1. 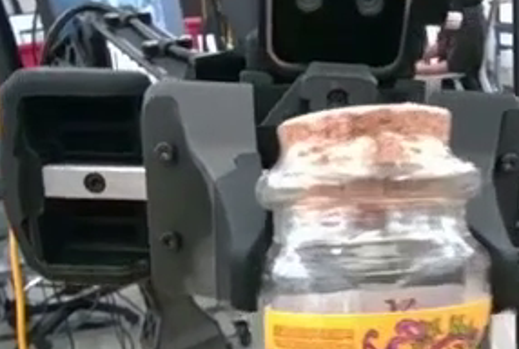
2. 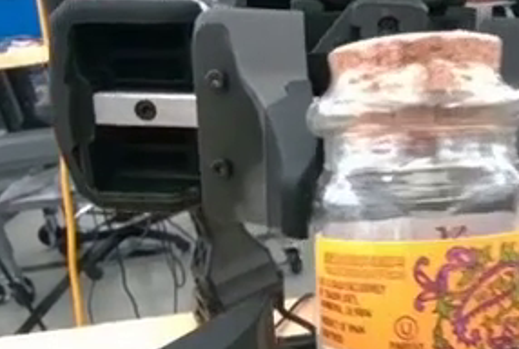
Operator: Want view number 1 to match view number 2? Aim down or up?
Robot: down
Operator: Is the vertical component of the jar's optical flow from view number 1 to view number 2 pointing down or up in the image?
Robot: up
